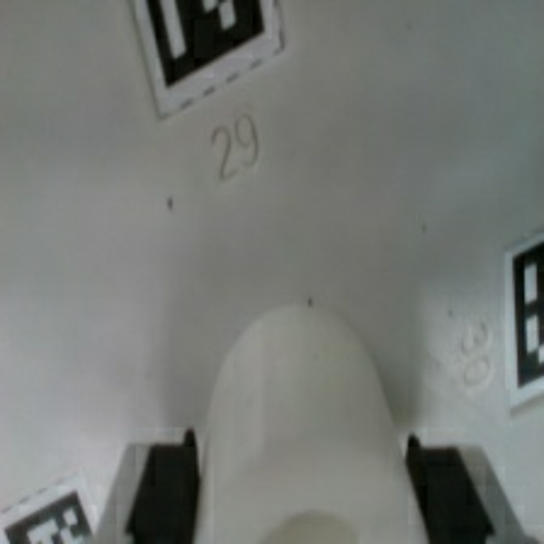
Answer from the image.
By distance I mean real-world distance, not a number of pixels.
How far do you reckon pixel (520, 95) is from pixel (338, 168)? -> 4.4 cm
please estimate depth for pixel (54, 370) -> 10.0 cm
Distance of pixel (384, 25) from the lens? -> 8.6 cm
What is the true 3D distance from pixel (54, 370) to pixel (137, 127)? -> 4.4 cm
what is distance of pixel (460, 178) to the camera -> 9.5 cm
